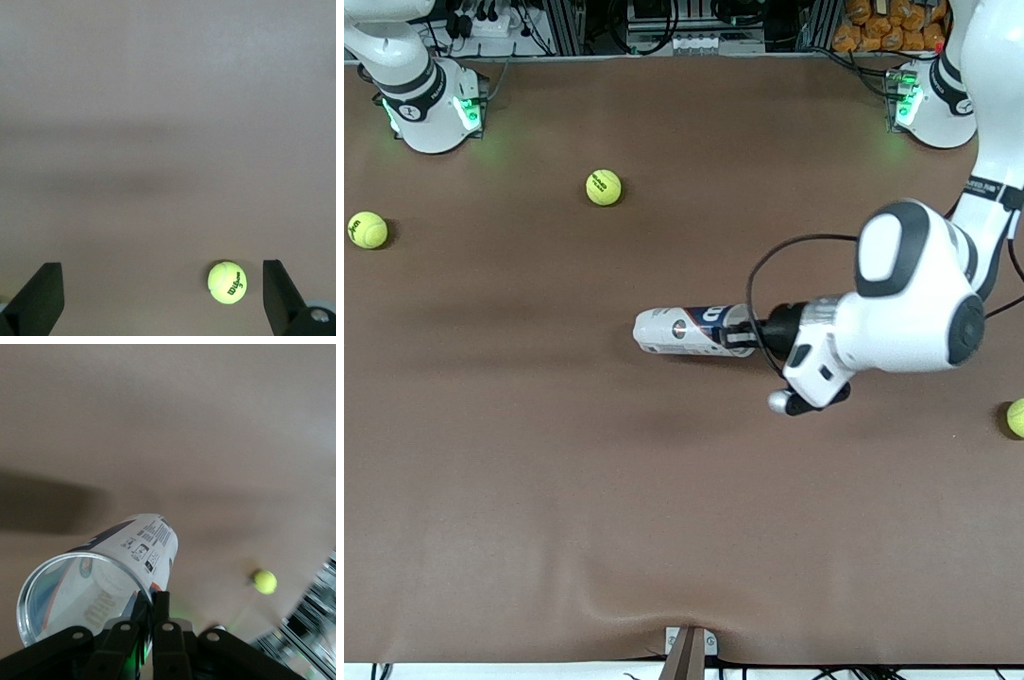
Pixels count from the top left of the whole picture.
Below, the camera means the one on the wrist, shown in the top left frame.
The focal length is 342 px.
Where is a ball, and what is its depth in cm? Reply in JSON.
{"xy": [227, 282], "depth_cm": 57.5}
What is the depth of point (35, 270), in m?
0.642
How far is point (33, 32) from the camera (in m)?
0.556
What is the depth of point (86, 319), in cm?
66.0
